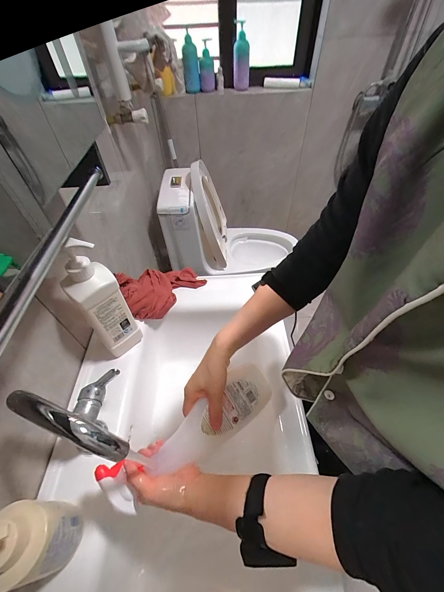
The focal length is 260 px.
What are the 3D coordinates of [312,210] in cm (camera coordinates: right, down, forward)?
(59.1, -56.0, 167.7)

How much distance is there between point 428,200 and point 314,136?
1565mm

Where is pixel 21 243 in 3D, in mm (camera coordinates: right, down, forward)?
(-1287, -335, 1646)

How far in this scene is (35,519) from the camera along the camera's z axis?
319mm

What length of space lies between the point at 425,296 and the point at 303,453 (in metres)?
0.429

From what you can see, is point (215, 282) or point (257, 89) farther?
point (257, 89)

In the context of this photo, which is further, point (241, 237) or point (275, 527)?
point (241, 237)

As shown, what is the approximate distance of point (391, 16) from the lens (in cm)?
108.7

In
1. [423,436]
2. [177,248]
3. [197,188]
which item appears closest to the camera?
[423,436]

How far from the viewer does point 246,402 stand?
452 millimetres

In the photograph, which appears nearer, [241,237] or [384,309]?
[384,309]

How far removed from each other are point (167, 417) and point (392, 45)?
1774 mm

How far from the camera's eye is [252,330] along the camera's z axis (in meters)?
0.435

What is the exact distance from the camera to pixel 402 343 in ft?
0.575

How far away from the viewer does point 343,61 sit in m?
1.204

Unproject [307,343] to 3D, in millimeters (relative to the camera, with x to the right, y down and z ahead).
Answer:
(113, 63, 339)

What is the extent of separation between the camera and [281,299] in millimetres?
427

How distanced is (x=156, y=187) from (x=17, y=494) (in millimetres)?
1240

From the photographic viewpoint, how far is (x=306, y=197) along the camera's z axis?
164.8 cm

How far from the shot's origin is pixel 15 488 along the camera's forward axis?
0.383 meters

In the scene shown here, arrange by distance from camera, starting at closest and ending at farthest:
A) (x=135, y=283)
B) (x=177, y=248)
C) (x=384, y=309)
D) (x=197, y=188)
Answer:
(x=384, y=309) < (x=135, y=283) < (x=197, y=188) < (x=177, y=248)

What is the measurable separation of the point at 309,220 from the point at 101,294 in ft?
5.184

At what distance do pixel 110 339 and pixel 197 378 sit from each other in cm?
22.0
